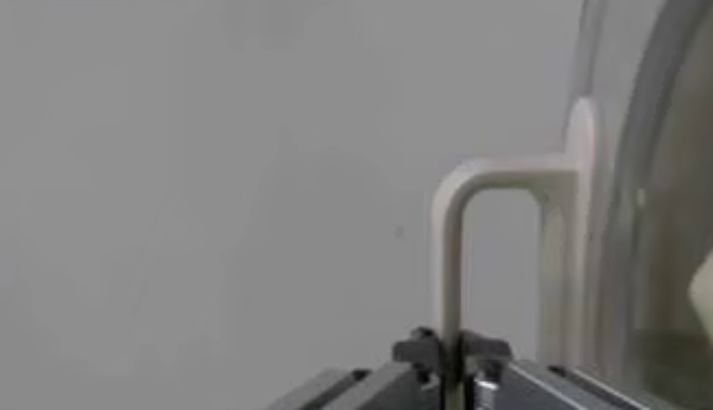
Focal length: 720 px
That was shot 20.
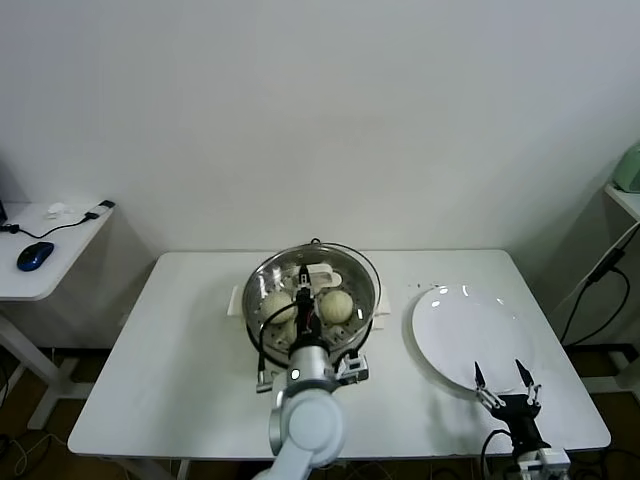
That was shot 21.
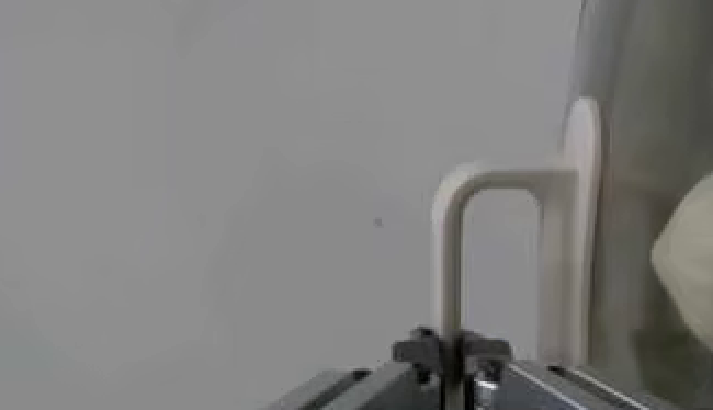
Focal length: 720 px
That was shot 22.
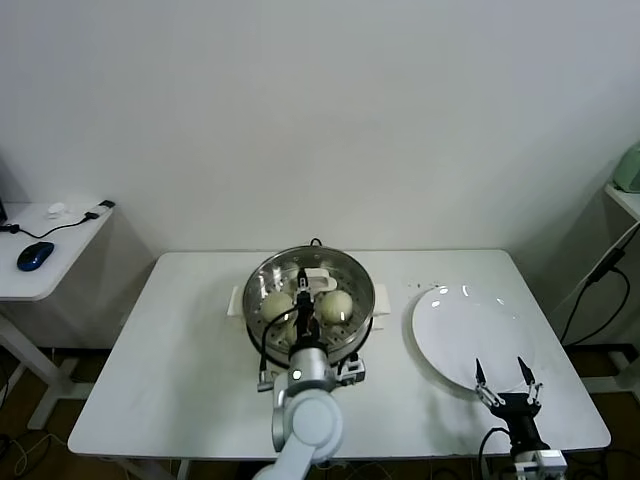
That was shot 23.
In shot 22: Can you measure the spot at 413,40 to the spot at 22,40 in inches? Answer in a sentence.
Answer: Measured point to point, the spot at 413,40 and the spot at 22,40 are 12.1 inches apart.
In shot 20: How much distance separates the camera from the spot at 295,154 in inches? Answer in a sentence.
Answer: The camera sees the spot at 295,154 at a depth of 22.5 inches.
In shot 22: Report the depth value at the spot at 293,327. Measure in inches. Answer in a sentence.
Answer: From where the picture was taken, the spot at 293,327 is about 23.4 inches away.
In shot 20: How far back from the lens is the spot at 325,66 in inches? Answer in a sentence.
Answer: The spot at 325,66 is at a depth of 21.8 inches.
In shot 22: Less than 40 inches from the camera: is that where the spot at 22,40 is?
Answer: yes
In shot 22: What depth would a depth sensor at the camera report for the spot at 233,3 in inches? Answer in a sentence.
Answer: Seen from the camera, the spot at 233,3 lies at a depth of 21.3 inches.
